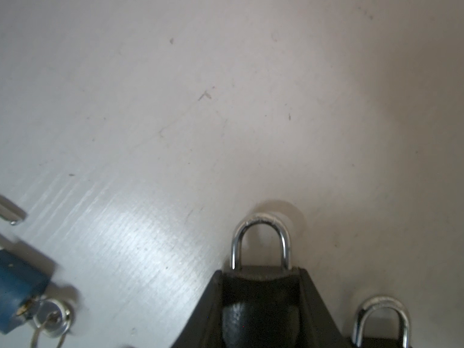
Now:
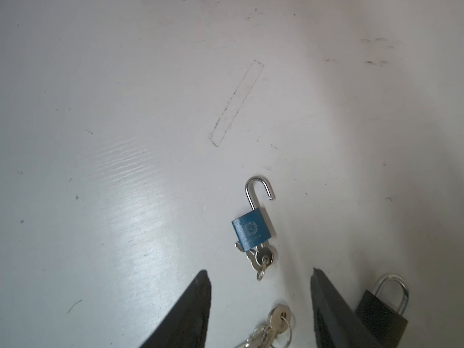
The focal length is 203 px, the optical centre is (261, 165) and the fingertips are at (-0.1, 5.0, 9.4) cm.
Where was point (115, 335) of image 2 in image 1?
out of view
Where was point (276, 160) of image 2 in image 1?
out of view
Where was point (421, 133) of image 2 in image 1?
out of view
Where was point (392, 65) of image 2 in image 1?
out of view
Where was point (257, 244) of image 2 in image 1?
[15, 311]
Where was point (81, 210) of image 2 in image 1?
out of view
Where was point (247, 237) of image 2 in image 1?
out of view
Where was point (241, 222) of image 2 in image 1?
out of view
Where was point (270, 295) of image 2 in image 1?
out of view
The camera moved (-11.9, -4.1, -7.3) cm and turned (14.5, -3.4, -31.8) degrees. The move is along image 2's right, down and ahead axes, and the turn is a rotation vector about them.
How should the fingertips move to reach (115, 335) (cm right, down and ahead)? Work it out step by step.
Same point in image 1: out of view, so can't triangulate
Depth ≈ 15.0 cm
Right of the camera ≈ -10.8 cm
Down from the camera ≈ 11.7 cm
Offset = (right, down, depth) - fingertips = (-10.8, 11.7, 15.0) - (-0.1, 5.0, 9.4) = (-10.7, 6.7, 5.6) cm
Would the fingertips close on that exact spot? no
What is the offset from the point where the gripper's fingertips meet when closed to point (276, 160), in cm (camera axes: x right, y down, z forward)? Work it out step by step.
Same point in image 1: out of view, so can't triangulate
Depth ≈ 18.2 cm
Right of the camera = (x - centre x) · depth / focal length = (276 - 261) · 18.2 / 203 = 1.3 cm
Down from the camera = (y - centre y) · depth / focal length = (160 - 165) · 18.2 / 203 = -0.4 cm
Offset = (right, down, depth) - fingertips = (1.3, -0.4, 18.2) - (-0.1, 5.0, 9.4) = (1.4, -5.4, 8.8) cm
Would the fingertips close on that exact spot? no
